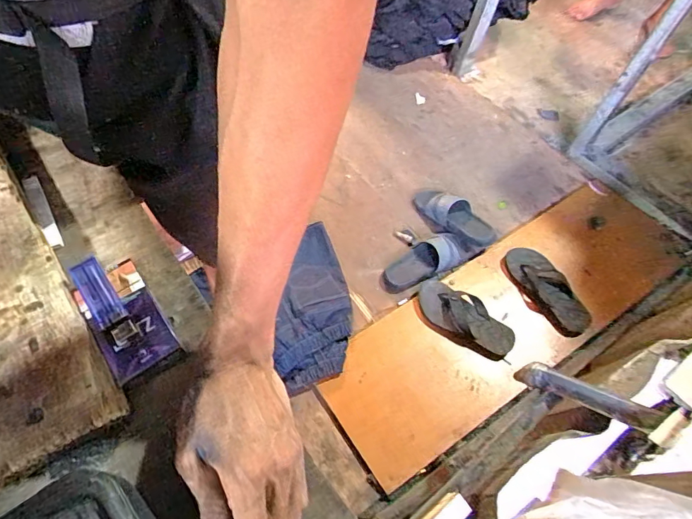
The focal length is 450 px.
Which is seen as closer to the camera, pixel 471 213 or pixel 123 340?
pixel 123 340

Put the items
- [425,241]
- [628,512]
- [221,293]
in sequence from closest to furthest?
[221,293]
[628,512]
[425,241]

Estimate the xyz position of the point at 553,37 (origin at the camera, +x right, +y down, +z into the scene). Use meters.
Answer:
(0.925, -0.991, 2.071)

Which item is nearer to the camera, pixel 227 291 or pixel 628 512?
pixel 227 291

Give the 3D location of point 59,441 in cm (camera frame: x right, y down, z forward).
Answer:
(-20.1, 12.7, 30.4)

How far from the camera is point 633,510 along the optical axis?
440 millimetres

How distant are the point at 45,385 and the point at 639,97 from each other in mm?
2407

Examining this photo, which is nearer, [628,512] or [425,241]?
[628,512]

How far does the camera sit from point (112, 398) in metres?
0.325

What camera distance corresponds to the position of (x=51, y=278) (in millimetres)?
359

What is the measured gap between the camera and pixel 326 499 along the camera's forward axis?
327 mm

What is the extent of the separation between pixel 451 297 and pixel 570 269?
0.445 metres

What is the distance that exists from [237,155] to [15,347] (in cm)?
23.9

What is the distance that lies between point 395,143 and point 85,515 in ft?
5.384

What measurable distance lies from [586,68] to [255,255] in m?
2.196

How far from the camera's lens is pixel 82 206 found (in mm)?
420

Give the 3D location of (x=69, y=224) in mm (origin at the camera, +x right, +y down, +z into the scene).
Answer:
(-260, -33, 410)

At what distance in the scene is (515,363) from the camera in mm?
1255

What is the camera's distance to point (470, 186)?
1.635 m

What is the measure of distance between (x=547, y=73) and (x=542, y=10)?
0.431 m

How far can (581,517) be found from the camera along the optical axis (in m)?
0.498

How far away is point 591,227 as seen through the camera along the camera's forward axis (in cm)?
154.7

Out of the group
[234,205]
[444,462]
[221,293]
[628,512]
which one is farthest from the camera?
[444,462]
